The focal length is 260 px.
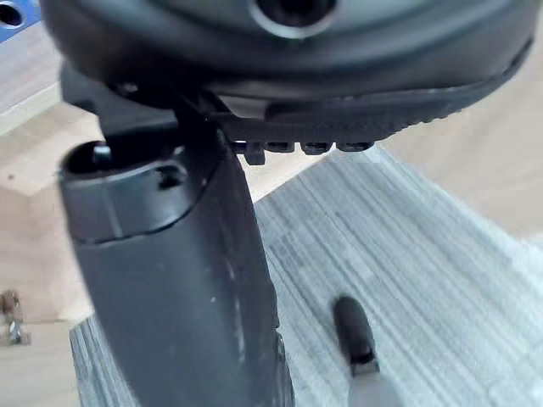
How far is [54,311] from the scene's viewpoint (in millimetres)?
574

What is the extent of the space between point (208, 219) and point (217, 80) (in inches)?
1.05

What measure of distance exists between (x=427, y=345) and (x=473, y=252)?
0.738 feet

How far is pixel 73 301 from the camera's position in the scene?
1.908ft

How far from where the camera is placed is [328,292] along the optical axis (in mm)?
574

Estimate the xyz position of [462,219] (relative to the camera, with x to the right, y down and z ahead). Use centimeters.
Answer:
(42.6, 2.4, 59.0)

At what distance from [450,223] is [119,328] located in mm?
687

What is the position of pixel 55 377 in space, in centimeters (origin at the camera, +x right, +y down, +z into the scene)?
(-46.6, 35.5, 53.0)

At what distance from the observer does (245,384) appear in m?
0.066

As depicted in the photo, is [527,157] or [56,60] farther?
[527,157]

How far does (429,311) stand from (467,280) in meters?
0.106

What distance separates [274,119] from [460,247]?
65.6 cm

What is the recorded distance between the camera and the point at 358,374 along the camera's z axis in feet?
1.689

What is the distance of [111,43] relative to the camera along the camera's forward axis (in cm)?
4.2

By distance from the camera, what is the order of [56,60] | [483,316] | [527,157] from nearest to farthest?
[56,60] → [527,157] → [483,316]

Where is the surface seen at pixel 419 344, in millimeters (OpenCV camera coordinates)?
(285, 272, 516)

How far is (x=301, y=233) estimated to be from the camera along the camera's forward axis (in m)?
0.631

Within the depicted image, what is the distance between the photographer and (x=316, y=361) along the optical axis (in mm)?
533

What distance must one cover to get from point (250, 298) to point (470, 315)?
63.3 centimetres

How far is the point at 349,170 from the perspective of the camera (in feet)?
2.205

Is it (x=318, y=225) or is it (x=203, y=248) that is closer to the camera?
(x=203, y=248)

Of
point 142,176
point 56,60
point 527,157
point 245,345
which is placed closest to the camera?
point 142,176
